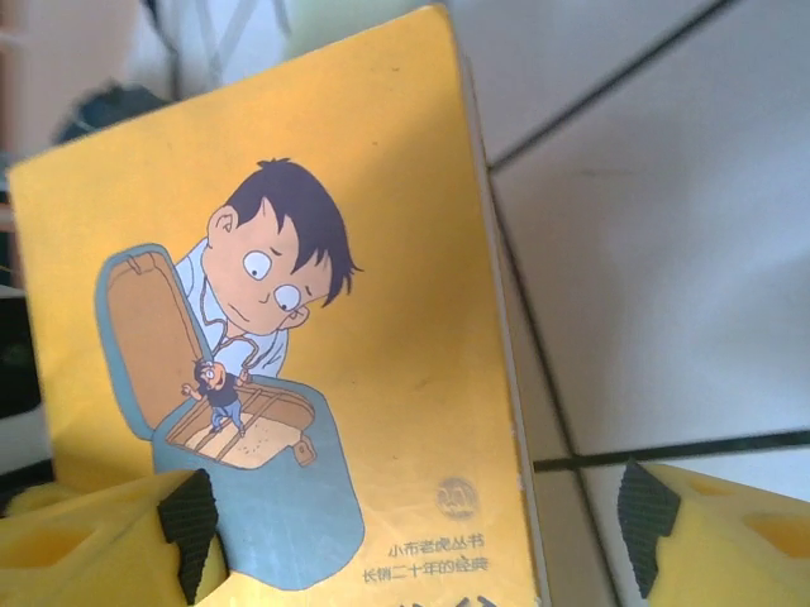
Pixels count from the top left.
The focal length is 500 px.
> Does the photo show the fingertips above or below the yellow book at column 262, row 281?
The fingertips appear below the yellow book at column 262, row 281 in the photo.
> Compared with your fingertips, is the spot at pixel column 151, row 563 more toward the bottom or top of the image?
The spot at pixel column 151, row 563 is nearer the bottom of the image than the fingertips.
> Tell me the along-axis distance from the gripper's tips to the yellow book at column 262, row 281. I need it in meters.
0.043 meters in the pointing direction.
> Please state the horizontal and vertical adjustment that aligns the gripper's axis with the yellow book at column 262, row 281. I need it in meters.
Shift 0.036 meters to the left and 0.024 meters up.
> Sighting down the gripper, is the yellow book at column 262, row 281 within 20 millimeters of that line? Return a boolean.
False
